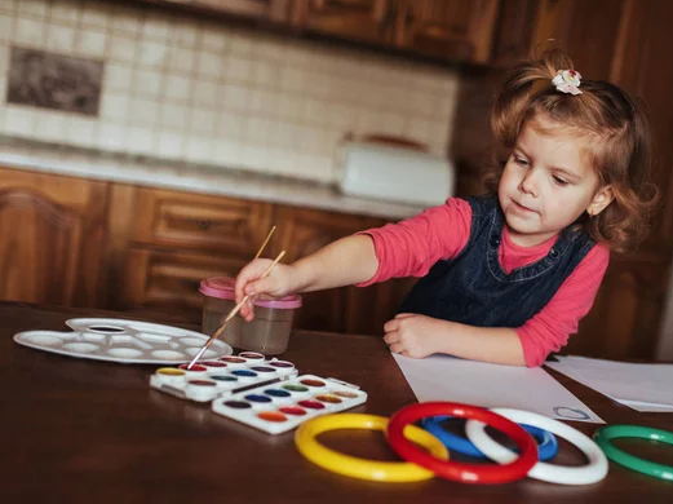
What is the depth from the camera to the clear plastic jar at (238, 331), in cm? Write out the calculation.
Opposite edges: (198, 288), (295, 313)
Physical span across the line of sight ≈ 12.2 cm
Apparent span = √((295 - 198)² + (313 - 288)²) = 100 px
Focal length ≈ 770 px
Distance = focal length · physical span / apparent span = 770 · 12.2 / 100 = 93.9 cm
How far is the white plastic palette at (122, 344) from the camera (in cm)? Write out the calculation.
Opposite edges: (28, 330), (230, 354)
Physical span across the line of sight ≈ 23.1 cm
Apparent span = √((230 - 28)² + (354 - 330)²) = 203 px
Distance = focal length · physical span / apparent span = 770 · 23.1 / 203 = 87.6 cm
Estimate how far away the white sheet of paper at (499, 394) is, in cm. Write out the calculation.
Opposite edges: (393, 355), (604, 422)
Physical span across the line of sight ≈ 28.1 cm
Apparent span = √((604 - 393)² + (422 - 355)²) = 221 px
Distance = focal length · physical span / apparent span = 770 · 28.1 / 221 = 97.9 cm
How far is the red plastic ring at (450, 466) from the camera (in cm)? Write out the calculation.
Opposite edges: (385, 428), (538, 460)
Physical span across the line of sight ≈ 13.2 cm
Apparent span = √((538 - 385)² + (460 - 428)²) = 156 px
Distance = focal length · physical span / apparent span = 770 · 13.2 / 156 = 65.2 cm
